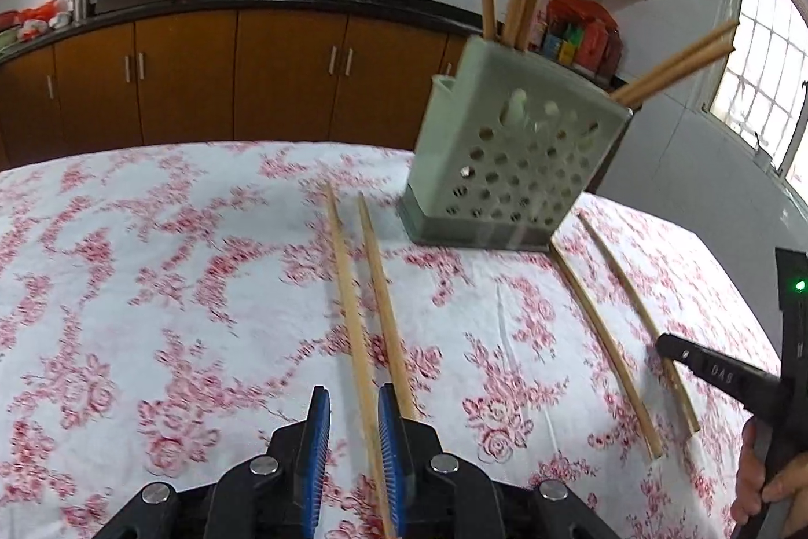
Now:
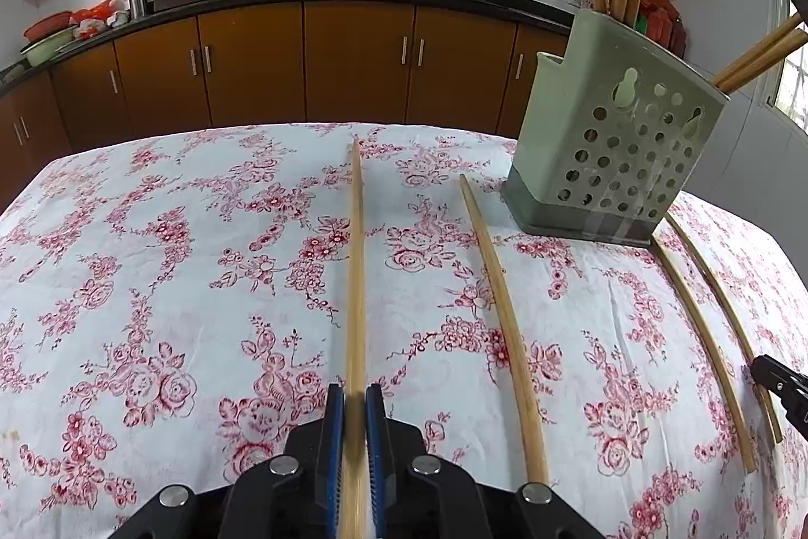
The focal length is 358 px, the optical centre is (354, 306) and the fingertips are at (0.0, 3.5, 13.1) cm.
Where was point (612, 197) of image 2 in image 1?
[503, 209]
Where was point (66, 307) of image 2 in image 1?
[6, 323]
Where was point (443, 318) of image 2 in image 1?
[328, 326]
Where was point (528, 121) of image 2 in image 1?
[421, 140]
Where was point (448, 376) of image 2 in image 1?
[330, 377]
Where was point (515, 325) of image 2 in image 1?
[395, 330]
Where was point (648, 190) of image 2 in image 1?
[542, 201]
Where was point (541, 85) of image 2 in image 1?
[433, 107]
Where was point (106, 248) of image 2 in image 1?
[39, 267]
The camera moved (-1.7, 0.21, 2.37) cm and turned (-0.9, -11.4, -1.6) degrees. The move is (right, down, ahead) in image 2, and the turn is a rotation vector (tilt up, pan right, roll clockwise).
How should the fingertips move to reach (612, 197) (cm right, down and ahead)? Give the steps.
In image 1: (503, 209)
Lens distortion: too large to triangulate
Estimated depth ≈ 17.6 cm
Right of the camera ≈ 16.4 cm
Down from the camera ≈ -6.9 cm
Offset = (right, down, depth) − fingertips = (16.4, -6.9, 17.6) − (0.0, 3.5, 13.1) = (16.4, -10.4, 4.5) cm
Is that point where the fingertips would close? no
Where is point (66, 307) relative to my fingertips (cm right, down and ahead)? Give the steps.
In image 1: (6, 323)
Lens distortion: too large to triangulate
Estimated depth ≈ 15.1 cm
Right of the camera ≈ -16.0 cm
Down from the camera ≈ 0.0 cm
Offset = (right, down, depth) − fingertips = (-16.0, 0.0, 15.1) − (0.0, 3.5, 13.1) = (-16.0, -3.5, 2.0) cm
Is that point where the fingertips would close? no
